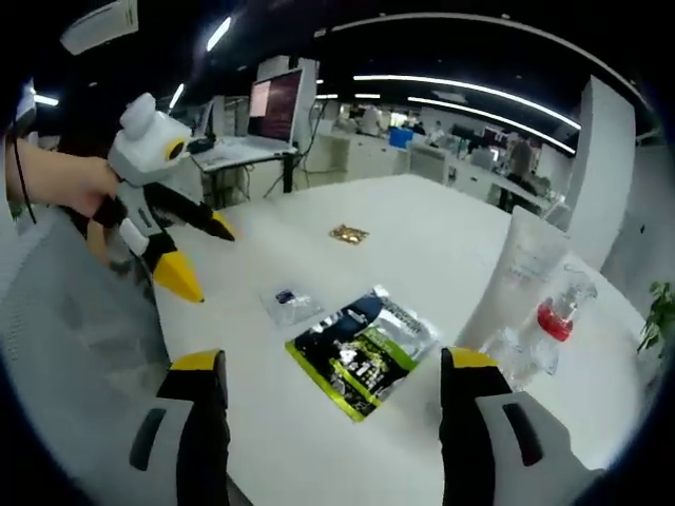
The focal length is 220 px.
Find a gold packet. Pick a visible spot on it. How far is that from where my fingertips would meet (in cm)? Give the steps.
Where the fingertips would meet: at (352, 344), depth ≈ 12.8 cm
Gold packet: at (343, 232), depth ≈ 46.4 cm
Ahead = object depth - fingertip depth = 46.4 - 12.8 = 33.6 cm
Right of the fingertips ≈ 0.7 cm
Down from the fingertips ≈ -9.9 cm
Distance = sqrt(ahead^2 + right^2 + down^2) = sqrt(33.6^2 + 0.7^2 + (-9.9)^2) = 35.0 cm
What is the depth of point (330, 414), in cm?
16.7
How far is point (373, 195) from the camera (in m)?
0.701
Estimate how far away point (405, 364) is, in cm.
21.4
